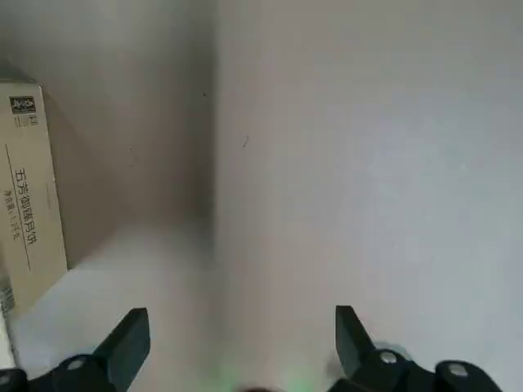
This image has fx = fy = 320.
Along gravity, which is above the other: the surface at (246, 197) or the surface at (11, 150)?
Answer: The surface at (11, 150).
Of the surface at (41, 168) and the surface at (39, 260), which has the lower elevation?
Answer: The surface at (41, 168).
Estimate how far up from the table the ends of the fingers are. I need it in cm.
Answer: 39.2 cm.
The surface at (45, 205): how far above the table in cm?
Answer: 3.3 cm.
